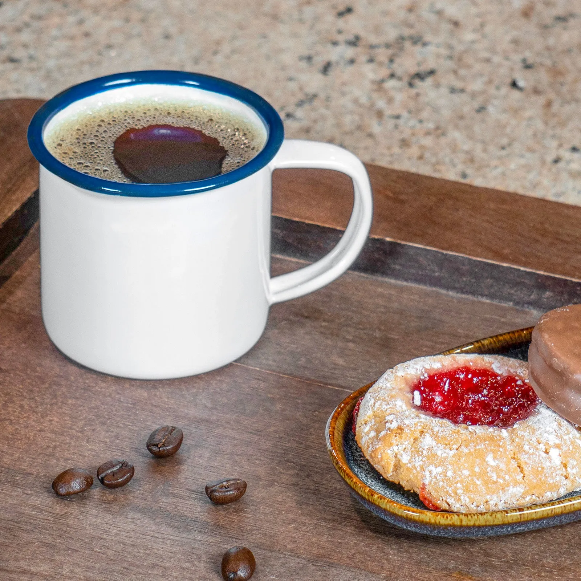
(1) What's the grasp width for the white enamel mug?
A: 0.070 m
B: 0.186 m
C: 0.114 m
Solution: C: 0.114 m
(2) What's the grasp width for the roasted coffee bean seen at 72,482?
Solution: 0.008 m
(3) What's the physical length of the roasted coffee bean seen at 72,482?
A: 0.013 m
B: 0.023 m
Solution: A: 0.013 m
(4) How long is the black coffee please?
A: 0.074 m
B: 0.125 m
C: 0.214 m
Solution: A: 0.074 m
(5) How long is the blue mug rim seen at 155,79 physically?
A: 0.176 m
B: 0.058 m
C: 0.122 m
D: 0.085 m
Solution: D: 0.085 m
